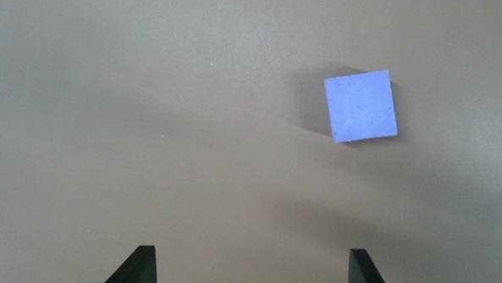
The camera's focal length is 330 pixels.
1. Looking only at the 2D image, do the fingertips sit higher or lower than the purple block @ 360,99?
Lower
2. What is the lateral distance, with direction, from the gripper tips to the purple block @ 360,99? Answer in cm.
Right by 9.1 centimeters
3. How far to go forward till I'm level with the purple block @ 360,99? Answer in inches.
Roughly 6.0 inches
